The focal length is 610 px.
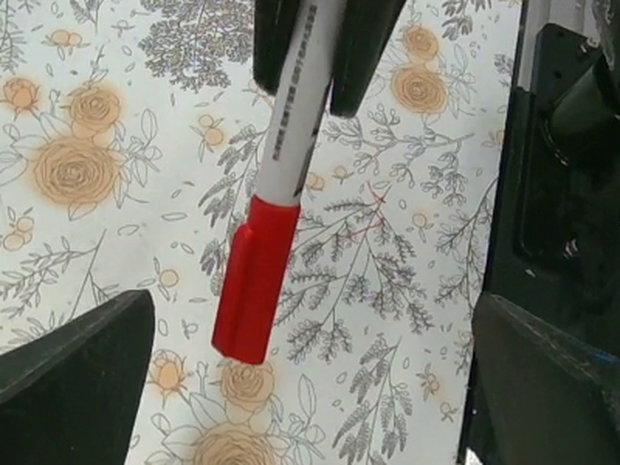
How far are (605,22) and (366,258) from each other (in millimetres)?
180

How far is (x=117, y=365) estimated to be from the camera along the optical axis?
12.7 cm

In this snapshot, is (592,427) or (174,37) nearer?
(592,427)

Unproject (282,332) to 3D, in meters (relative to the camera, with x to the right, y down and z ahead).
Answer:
(-0.014, 0.051, 0.312)

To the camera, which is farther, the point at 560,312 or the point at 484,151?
the point at 484,151

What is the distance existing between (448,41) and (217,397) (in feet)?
0.95

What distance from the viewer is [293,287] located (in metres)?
0.32

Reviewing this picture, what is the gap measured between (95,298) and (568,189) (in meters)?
0.29

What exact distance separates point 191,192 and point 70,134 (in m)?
0.07

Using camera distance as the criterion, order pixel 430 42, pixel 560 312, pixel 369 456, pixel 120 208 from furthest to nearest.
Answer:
1. pixel 430 42
2. pixel 560 312
3. pixel 120 208
4. pixel 369 456

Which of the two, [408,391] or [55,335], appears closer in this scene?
[55,335]

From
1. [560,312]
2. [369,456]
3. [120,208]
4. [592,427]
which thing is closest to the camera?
[592,427]

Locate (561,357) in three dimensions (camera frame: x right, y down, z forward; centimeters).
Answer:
(4.2, 2.1, 10.1)

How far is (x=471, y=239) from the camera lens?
0.36m

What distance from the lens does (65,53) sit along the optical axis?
34.9cm

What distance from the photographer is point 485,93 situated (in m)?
0.41

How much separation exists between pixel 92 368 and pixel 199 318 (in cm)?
19.3

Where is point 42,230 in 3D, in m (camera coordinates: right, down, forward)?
(-0.133, -0.001, 0.304)

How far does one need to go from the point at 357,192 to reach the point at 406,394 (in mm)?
117

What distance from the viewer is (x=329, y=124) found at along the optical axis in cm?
37.2

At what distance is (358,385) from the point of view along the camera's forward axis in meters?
0.31

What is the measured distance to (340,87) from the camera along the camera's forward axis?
0.12m

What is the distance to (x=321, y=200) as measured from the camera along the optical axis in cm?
34.9
